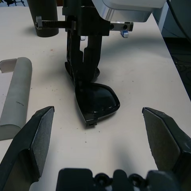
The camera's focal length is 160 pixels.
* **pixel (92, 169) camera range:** 5.8 in
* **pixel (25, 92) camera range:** 8.1 in
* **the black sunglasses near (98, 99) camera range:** 7.7 in
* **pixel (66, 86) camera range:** 9.5 in
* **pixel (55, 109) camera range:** 8.1 in
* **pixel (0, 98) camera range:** 8.6 in
